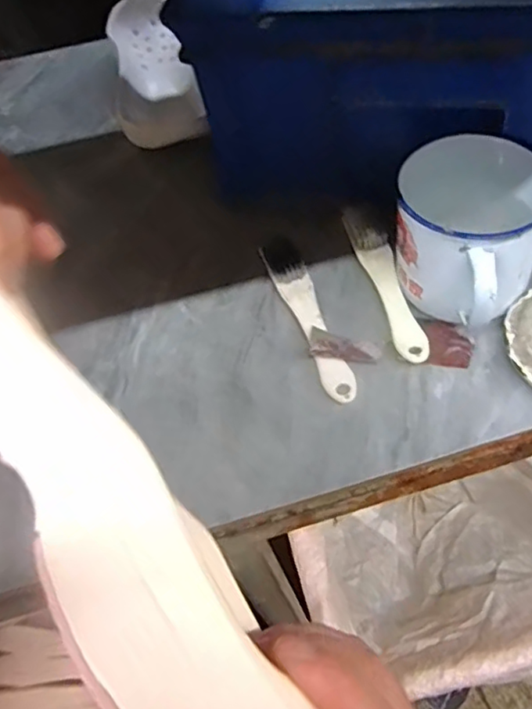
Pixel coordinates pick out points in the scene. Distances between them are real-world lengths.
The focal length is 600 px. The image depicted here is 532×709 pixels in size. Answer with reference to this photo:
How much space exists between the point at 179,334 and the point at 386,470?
18.9 cm

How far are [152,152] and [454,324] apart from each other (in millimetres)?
355

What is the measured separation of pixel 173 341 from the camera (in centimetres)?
45.8

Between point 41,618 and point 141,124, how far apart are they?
92.5 centimetres

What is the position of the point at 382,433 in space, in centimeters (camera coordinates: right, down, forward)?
(7.7, 5.1, 38.6)

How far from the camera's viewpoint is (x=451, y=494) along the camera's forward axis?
107.9 centimetres

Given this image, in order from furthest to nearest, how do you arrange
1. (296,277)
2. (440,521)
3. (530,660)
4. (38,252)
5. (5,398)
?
(440,521) > (530,660) > (296,277) > (38,252) > (5,398)

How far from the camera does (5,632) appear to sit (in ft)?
3.579

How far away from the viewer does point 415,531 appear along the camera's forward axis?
108.9cm

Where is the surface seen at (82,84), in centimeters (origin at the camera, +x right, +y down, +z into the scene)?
(-20.6, -30.9, 69.2)

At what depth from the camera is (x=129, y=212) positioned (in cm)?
54.9

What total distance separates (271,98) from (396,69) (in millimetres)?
92

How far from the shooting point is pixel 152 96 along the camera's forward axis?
617 mm

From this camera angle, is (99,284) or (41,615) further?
(41,615)

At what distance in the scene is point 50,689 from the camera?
3.392 ft

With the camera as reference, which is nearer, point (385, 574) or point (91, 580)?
point (91, 580)

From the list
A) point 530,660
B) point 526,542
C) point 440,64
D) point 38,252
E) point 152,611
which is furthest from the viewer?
point 526,542

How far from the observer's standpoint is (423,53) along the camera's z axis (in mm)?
373

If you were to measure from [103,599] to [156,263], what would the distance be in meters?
0.370

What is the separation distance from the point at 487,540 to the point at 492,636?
27.9 centimetres

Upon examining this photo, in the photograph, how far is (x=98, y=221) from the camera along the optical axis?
541 mm

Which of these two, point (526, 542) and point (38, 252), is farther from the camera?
point (526, 542)

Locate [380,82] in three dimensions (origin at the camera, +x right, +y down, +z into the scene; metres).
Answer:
(0.077, -0.182, 0.385)
